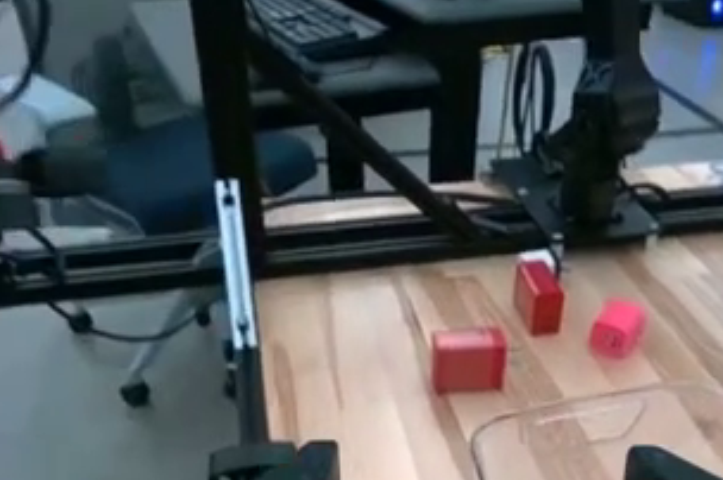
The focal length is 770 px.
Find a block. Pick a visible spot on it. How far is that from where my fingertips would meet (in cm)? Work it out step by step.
Where the fingertips would meet: pixel (490, 475), depth: about 10.9 cm
Block: pixel (467, 350), depth: about 60.5 cm
Ahead = object depth - fingertip depth = 60.5 - 10.9 = 49.6 cm
Right of the fingertips: about 3.0 cm
Down from the fingertips: about -1.3 cm
Straight-line distance = sqrt(ahead^2 + right^2 + down^2) = sqrt(49.6^2 + 3.0^2 + (-1.3)^2) = 49.7 cm
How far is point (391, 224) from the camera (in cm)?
82.9
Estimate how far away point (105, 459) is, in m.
1.822
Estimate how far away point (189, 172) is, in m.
1.710
